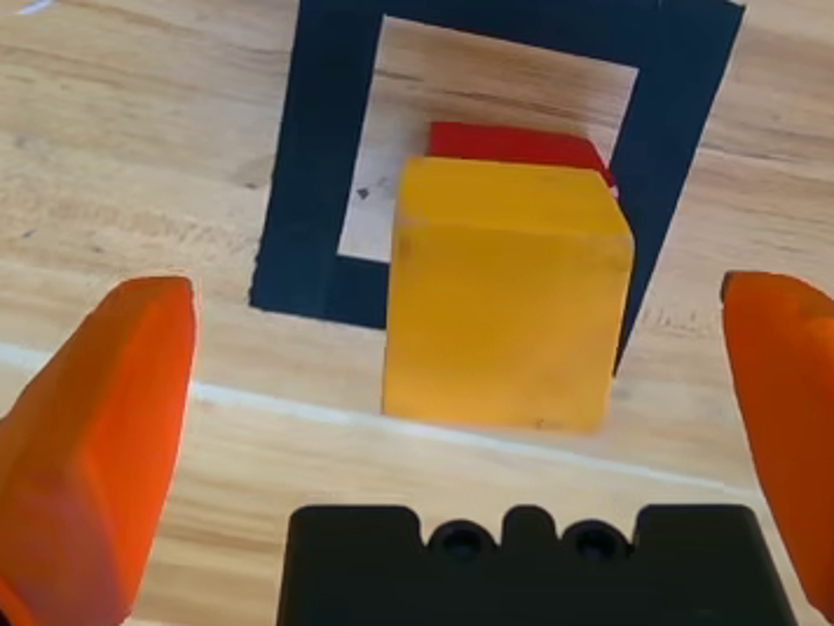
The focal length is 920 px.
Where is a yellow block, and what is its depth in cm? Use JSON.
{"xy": [507, 289], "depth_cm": 15.7}
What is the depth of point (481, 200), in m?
0.163
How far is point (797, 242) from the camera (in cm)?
23.7
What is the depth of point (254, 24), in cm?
21.7
